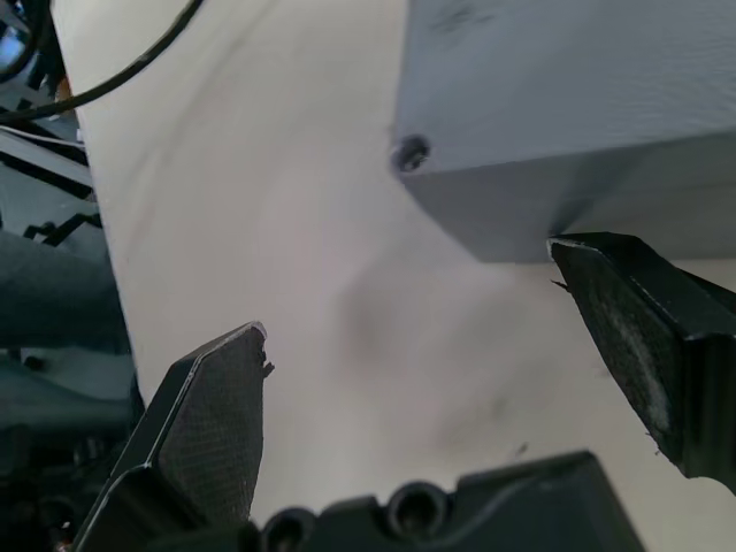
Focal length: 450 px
Okay, how far behind point column 411, row 32 does point column 490, row 296 sit? Use millimetres. No need to be exact. Say it as you would aloud.

Twenty-seven millimetres

Farther one, point column 228, row 429 or point column 136, row 212?

Point column 136, row 212

Tell me the distance between the camera and point column 702, row 177. Use millimetres. No need to be exact. Say it as you would aloud.

Sixty-five millimetres

